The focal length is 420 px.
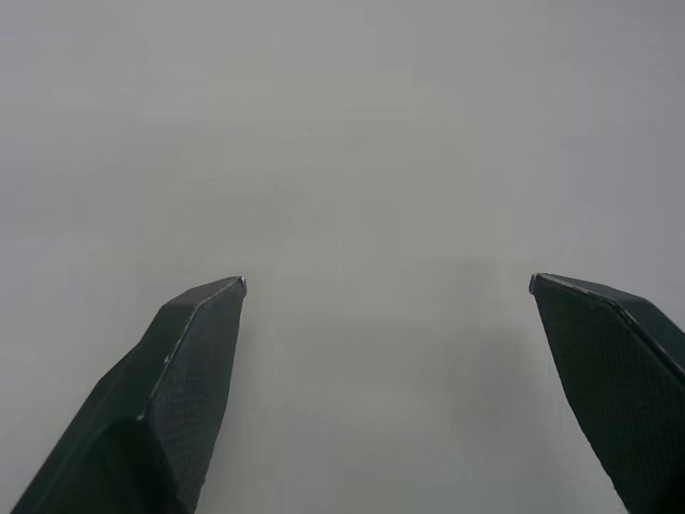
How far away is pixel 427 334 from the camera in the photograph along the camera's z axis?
10.7 cm

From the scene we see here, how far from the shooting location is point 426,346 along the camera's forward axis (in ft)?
0.348

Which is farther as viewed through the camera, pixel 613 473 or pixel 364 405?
pixel 364 405

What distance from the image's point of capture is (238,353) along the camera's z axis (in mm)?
104

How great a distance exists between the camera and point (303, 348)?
0.106 meters

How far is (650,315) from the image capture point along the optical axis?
0.224ft

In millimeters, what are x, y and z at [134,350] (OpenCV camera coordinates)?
(-32, 14, 65)

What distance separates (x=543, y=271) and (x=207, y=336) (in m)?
0.083

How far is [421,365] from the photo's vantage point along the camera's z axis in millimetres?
104

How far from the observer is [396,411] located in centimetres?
10.1

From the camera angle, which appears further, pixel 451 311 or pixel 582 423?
pixel 451 311

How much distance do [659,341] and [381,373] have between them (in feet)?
0.192

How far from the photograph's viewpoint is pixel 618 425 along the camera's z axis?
69 mm

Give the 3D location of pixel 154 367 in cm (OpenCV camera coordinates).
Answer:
(-2.7, 1.6, 6.0)

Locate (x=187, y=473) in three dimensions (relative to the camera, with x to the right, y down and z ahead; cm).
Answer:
(-2.4, 3.3, 6.5)

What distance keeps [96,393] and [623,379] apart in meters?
0.082

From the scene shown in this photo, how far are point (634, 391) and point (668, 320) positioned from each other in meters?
0.013

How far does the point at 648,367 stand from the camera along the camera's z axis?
0.063 metres

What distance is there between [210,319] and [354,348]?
42 millimetres
